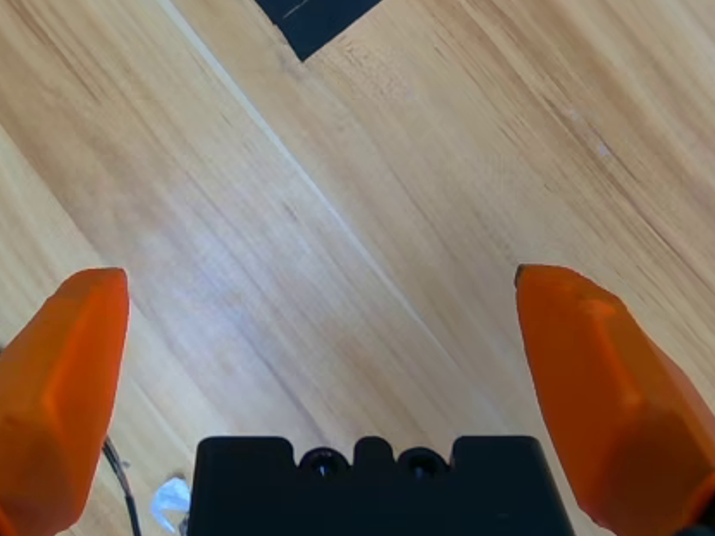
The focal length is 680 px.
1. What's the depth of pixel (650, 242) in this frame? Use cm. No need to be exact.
It's 28 centimeters away.
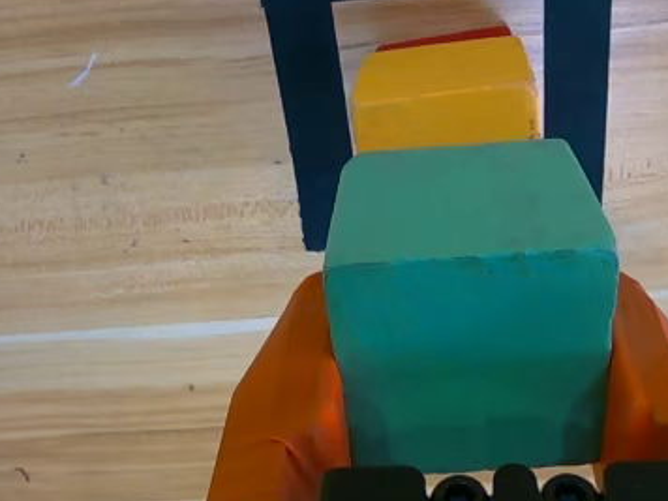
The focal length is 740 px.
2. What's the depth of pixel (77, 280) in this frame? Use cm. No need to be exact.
It's 28 centimeters away.
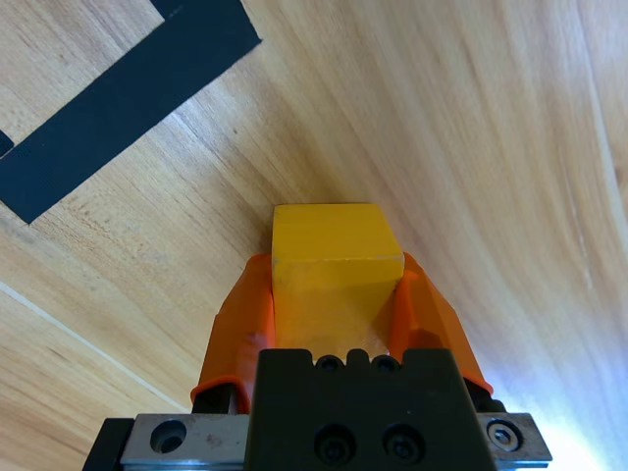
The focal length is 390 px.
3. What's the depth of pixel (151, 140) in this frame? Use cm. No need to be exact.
It's 12 centimeters away.
